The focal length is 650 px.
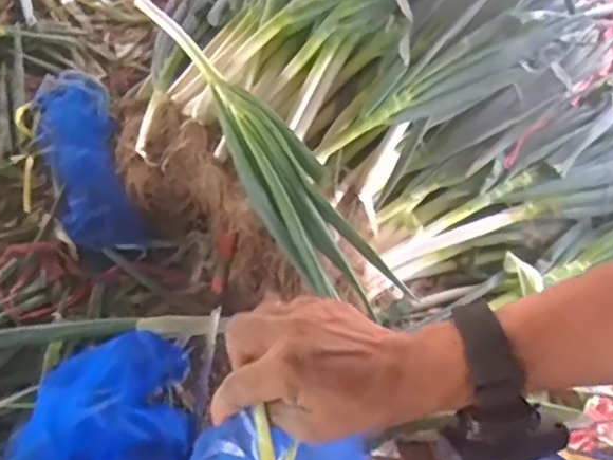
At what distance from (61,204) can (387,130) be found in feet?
2.280

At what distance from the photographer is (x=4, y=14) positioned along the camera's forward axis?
1.633 meters

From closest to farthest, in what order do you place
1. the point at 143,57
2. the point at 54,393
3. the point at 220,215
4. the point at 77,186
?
the point at 54,393 → the point at 220,215 → the point at 77,186 → the point at 143,57

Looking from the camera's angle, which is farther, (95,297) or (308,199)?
(95,297)

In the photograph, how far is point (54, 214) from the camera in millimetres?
1358

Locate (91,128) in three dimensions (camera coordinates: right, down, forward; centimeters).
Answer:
(-45.3, -21.4, 136.9)

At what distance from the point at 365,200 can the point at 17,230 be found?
72.7 centimetres

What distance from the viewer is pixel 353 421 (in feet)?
1.212

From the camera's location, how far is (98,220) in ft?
4.339

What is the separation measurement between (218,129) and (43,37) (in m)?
0.674

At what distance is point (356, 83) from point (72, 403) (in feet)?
2.511

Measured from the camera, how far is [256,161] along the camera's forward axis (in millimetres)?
1149

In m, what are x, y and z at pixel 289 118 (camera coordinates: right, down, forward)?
(-0.033, -0.209, 1.236)

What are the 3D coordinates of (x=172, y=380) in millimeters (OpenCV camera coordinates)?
(-245, 275, 1186)

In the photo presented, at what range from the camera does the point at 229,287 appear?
4.044ft

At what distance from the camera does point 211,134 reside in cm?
121.4

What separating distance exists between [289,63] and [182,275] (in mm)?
461

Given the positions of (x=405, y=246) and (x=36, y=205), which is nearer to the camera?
(x=405, y=246)

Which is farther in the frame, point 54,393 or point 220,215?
point 220,215

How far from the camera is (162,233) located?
131.6cm

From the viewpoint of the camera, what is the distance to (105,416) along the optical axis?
1063 mm

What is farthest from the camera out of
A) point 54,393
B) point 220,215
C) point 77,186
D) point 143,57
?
point 143,57

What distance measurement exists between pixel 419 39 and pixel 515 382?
3.090 feet
